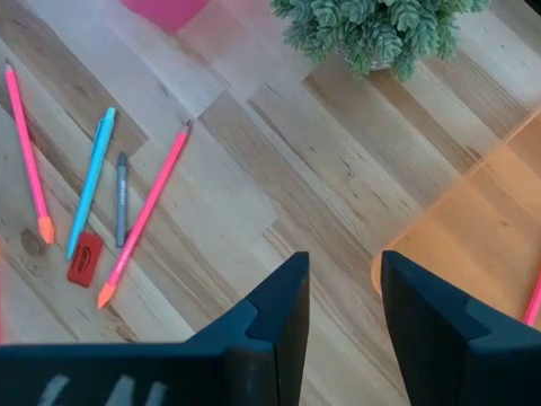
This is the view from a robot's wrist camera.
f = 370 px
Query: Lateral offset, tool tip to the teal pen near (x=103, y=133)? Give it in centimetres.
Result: 20.8 centimetres left
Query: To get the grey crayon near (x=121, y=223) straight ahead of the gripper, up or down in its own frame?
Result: Down
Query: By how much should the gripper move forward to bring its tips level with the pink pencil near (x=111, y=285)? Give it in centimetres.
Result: 18.9 centimetres
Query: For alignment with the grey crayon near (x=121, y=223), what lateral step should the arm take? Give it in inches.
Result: 7.5 inches left
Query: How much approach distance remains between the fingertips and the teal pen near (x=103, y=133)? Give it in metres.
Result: 0.243 metres
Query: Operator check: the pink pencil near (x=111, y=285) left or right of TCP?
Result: Left
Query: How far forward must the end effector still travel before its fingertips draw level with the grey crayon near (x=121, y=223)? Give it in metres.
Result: 0.212 metres
